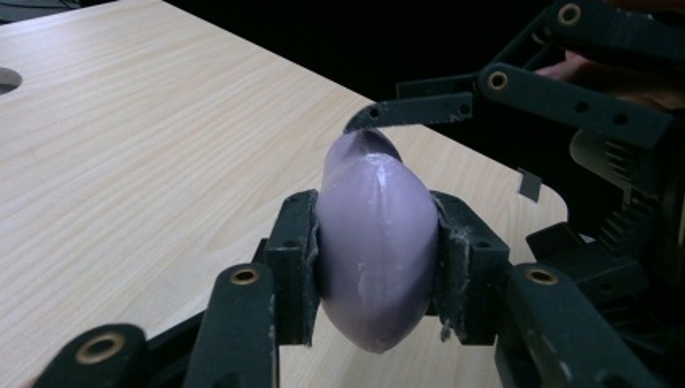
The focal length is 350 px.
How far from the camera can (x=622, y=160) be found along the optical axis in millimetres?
122

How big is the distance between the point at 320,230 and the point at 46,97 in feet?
1.190

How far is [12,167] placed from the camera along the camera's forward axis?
0.258 m

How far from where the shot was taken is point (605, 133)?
0.103 m

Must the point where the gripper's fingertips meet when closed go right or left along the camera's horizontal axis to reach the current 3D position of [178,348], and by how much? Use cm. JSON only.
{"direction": "left", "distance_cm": 4.0}

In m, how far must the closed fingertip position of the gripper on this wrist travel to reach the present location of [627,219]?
0.086

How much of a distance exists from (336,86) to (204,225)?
0.876 ft

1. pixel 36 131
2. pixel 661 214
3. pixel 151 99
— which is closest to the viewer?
pixel 661 214

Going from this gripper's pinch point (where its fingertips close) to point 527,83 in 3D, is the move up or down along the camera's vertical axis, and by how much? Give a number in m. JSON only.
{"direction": "up", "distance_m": 0.041}

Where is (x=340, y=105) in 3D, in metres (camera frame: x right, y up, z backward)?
(-0.003, 0.105, -0.419)

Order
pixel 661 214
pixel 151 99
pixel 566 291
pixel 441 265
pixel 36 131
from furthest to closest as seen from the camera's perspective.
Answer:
pixel 151 99, pixel 36 131, pixel 661 214, pixel 441 265, pixel 566 291

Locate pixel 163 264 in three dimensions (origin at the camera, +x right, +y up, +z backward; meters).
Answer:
(-0.119, -0.047, -0.232)

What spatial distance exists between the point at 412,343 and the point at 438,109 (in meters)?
0.178

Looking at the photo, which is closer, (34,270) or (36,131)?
(34,270)

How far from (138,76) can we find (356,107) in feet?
0.791

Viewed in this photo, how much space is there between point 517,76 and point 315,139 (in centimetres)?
27.2

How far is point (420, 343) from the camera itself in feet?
0.774

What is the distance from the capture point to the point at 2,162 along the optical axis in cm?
25.9

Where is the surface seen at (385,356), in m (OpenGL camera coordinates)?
(0.027, -0.104, -0.224)

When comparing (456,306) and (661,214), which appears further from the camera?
(661,214)

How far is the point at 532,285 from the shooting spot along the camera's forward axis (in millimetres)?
65

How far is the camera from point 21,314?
0.634 feet

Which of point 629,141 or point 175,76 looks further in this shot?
point 175,76

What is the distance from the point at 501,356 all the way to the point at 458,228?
0.028 metres

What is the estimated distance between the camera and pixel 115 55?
15.18 inches

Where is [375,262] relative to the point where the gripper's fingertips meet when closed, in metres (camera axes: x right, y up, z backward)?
(-0.002, -0.008, 0.036)

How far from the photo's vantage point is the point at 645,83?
112mm
